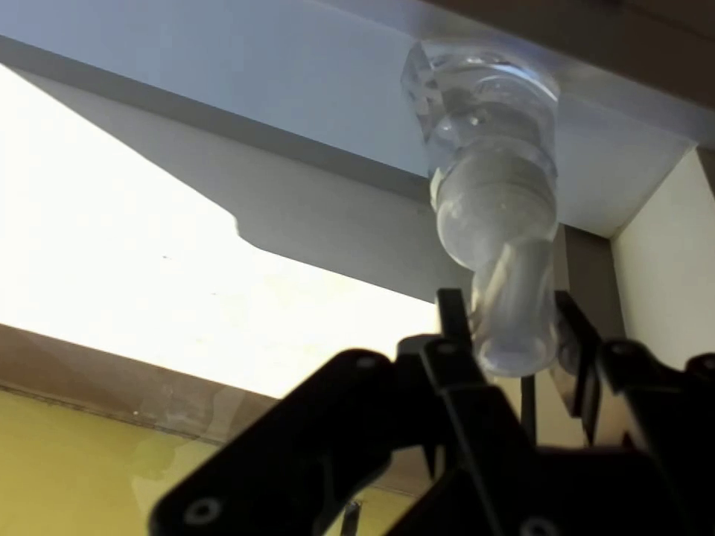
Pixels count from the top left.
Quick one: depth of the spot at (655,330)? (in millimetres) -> 276 mm
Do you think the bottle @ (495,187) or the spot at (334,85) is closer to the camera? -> the bottle @ (495,187)
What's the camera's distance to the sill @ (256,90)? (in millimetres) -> 322 mm
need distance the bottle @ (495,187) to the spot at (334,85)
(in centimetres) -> 15.0 cm
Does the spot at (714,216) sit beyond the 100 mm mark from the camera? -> yes
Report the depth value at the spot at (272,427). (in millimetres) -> 100 mm
